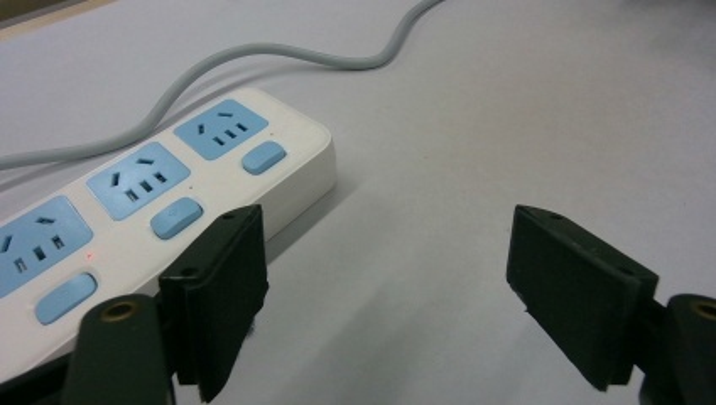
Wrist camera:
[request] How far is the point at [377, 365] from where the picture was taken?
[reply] ~13.2 cm
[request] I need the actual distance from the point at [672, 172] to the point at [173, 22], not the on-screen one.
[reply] ~37.7 cm
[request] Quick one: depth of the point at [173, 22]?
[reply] ~31.9 cm
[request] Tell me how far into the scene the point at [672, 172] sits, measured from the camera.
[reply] ~18.4 cm
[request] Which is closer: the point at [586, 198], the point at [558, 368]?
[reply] the point at [558, 368]
